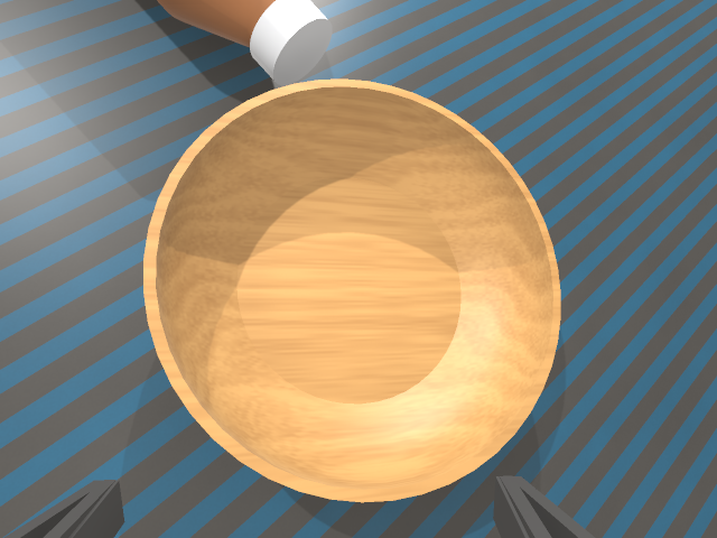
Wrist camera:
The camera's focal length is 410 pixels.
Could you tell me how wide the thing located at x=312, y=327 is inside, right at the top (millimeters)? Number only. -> 134
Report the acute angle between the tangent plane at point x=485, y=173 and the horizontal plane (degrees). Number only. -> 72
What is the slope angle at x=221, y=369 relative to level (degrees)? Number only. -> 44
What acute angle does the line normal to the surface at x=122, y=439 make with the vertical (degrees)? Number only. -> 0
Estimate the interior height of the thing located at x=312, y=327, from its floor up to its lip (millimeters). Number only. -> 28
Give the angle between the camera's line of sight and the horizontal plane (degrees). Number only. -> 69
